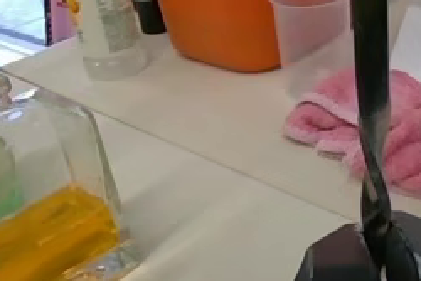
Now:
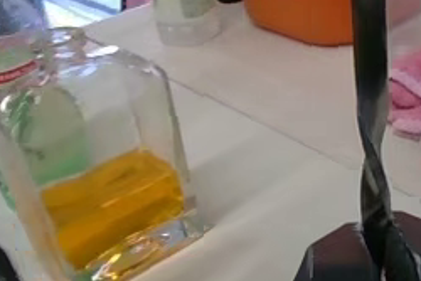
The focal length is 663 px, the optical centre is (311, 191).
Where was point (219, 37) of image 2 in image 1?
[146, 70]
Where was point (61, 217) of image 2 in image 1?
out of view
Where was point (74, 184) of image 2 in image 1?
[8, 225]
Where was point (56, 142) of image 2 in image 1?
out of view
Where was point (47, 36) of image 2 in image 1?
out of view
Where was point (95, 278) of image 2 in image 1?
out of view
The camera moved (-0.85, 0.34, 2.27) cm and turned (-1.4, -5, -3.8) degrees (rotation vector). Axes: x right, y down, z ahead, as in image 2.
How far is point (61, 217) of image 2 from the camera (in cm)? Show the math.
In image 1: out of view, so can't triangulate
Depth by eye ≈ 35.1 cm
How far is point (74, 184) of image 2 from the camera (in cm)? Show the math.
In image 1: (8, 225)
Lens distortion: small
Corrected for the turn = (8, 225) rotated by (1.4, 5, 3.8) degrees = (75, 190)
Disparity in y = 190 − 184 = 6 px, too small to triangulate
Depth by eye ≈ 34.9 cm
